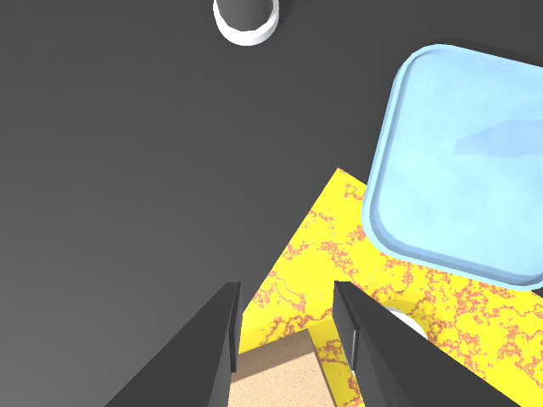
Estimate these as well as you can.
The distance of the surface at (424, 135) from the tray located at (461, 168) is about 2.6 inches.
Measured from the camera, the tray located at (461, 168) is 15.7 inches away.
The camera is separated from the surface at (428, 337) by 15.3 inches.
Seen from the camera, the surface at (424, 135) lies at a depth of 15.8 inches.
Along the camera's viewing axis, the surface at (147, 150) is 16.2 inches out.
